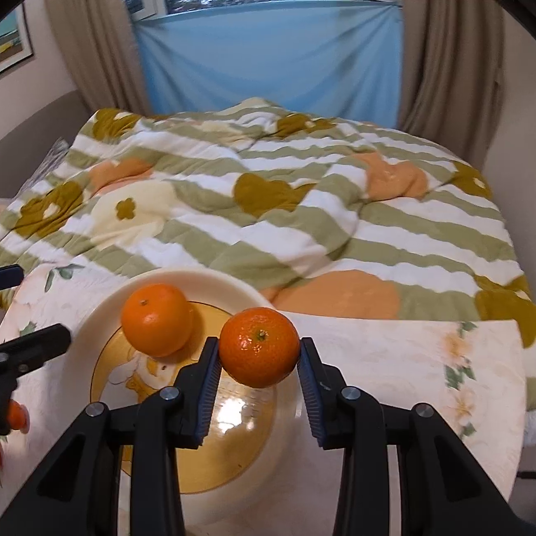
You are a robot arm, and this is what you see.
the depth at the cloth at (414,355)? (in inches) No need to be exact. 7 in.
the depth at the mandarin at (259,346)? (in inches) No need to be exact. 4 in.
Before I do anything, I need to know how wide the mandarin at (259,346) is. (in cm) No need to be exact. 4 cm.
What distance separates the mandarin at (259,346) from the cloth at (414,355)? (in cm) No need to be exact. 16 cm.
